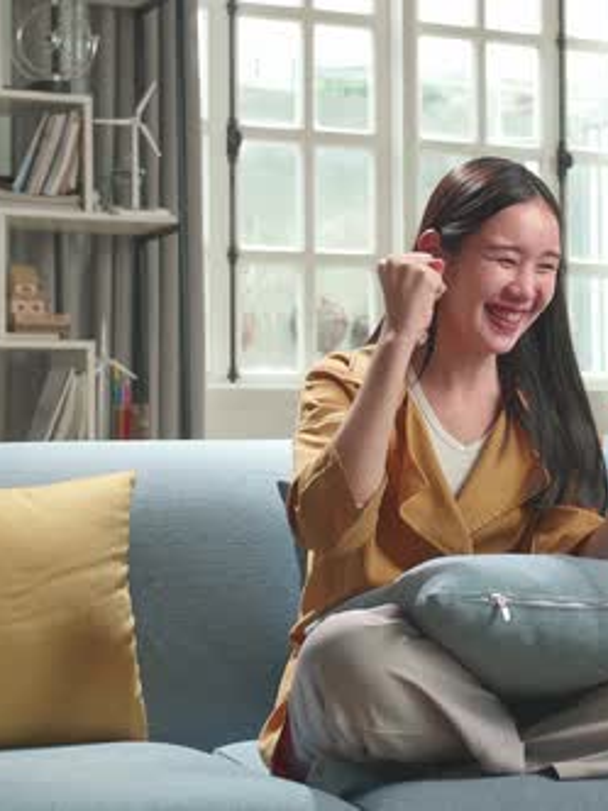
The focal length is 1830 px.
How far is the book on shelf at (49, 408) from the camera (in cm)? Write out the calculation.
Endpoints: (67, 367), (42, 441)
Real size ≈ 18.8 cm
Apparent size = √((67 - 42)² + (441 - 367)²) = 78 px
Depth = focal length · real size / apparent size = 1830 · 18.8 / 78 = 441.1 cm
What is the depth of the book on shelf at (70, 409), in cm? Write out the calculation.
Endpoints: (81, 374), (59, 440)
Real size ≈ 16.6 cm
Apparent size = √((81 - 59)² + (440 - 374)²) = 70 px
Depth = focal length · real size / apparent size = 1830 · 16.6 / 70 = 434.0 cm
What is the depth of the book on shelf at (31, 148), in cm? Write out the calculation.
Endpoints: (49, 113), (16, 192)
Real size ≈ 20.5 cm
Apparent size = √((49 - 16)² + (192 - 113)²) = 86 px
Depth = focal length · real size / apparent size = 1830 · 20.5 / 86 = 436.2 cm
